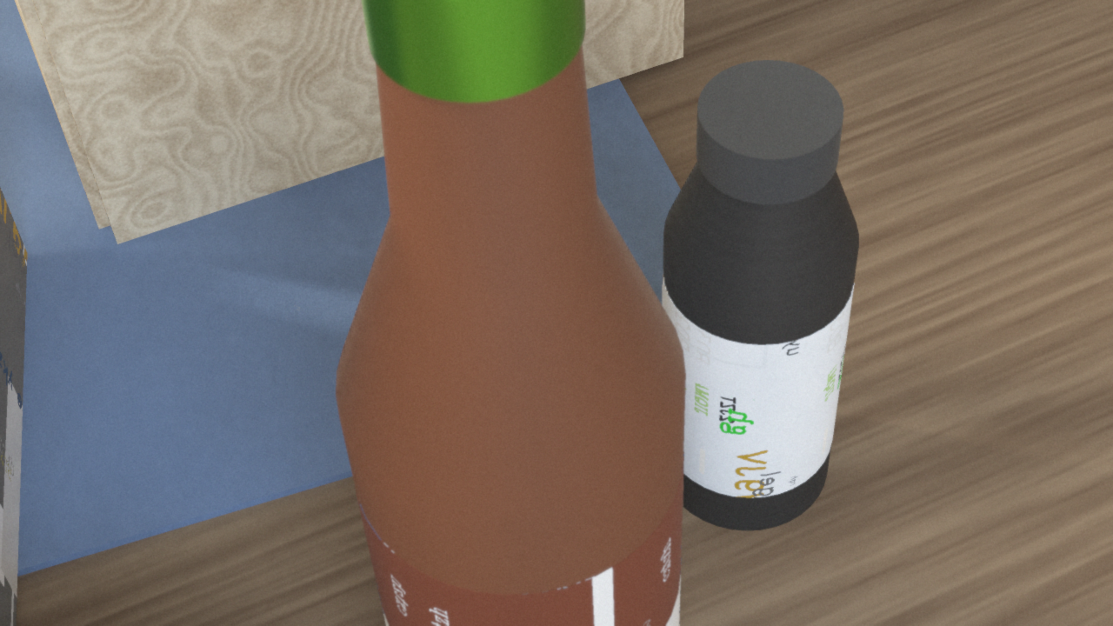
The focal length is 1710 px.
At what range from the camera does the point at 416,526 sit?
0.927 ft

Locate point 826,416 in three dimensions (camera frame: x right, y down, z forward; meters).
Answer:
(0.065, 0.025, 0.410)

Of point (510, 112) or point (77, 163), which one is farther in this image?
point (77, 163)

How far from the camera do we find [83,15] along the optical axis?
1.453ft

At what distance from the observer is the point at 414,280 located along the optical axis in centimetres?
25.7

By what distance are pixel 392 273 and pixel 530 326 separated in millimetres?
23

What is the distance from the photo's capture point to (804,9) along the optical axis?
0.563 meters

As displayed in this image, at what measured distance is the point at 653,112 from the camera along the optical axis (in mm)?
534

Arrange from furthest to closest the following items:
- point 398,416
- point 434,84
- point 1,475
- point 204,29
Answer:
point 204,29, point 1,475, point 398,416, point 434,84

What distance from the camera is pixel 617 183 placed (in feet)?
1.677

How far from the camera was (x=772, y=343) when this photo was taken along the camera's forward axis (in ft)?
1.233

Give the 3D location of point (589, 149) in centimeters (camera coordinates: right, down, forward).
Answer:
(0.5, -2.4, 24.8)

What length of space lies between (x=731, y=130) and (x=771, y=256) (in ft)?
0.097

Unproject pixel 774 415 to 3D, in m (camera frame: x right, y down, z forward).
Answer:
(0.050, 0.024, 0.396)

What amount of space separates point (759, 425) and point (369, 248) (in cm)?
14.9

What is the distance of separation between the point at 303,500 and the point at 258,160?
11.3 cm

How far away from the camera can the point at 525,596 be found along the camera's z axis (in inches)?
11.45

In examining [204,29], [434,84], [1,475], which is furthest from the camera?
[204,29]

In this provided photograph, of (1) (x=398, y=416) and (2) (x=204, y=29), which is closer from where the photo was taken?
(1) (x=398, y=416)

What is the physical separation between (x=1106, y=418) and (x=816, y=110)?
15.2 cm

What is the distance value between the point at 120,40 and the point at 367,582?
15.8 centimetres

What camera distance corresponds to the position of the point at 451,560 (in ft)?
0.937

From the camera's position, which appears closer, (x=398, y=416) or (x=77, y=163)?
(x=398, y=416)
